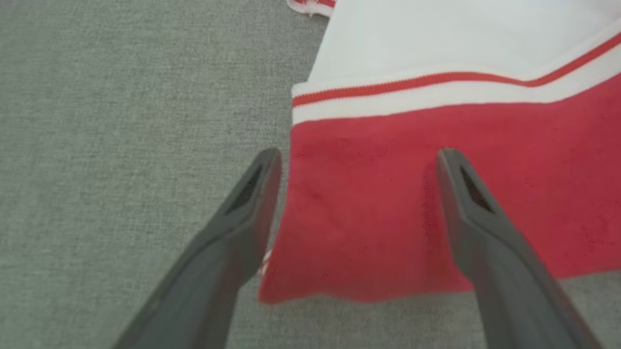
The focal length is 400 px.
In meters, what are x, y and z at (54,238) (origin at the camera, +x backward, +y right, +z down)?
(-0.149, -0.087, 0.021)

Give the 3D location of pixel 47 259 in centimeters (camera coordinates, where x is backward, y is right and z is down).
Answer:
(-14.7, -8.8, 2.8)

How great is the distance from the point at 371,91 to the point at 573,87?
0.074m

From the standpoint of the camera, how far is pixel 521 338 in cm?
6.3

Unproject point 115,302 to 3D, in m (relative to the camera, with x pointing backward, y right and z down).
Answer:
(-0.140, -0.062, 0.040)

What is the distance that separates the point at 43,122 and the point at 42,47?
41mm

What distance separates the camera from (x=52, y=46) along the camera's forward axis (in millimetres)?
180

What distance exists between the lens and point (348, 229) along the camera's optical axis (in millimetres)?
125

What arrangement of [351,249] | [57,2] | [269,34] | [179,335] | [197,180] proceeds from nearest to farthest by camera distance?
[179,335]
[351,249]
[197,180]
[269,34]
[57,2]

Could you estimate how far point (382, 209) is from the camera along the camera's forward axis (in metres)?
0.126

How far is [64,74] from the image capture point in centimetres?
17.3

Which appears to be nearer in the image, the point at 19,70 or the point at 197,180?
the point at 197,180

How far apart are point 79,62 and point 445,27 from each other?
15.4cm

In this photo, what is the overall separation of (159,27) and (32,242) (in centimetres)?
9.7

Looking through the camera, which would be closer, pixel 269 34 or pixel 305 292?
pixel 305 292

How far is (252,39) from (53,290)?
0.114 meters

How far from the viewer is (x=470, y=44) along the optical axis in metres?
0.141

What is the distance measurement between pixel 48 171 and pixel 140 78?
0.156 ft

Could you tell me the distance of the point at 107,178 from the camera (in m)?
0.153

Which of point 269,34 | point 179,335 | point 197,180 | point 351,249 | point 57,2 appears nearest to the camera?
point 179,335

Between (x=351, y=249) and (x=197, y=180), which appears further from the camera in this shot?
(x=197, y=180)

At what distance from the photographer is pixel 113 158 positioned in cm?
15.5

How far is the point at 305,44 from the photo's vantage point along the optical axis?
163mm
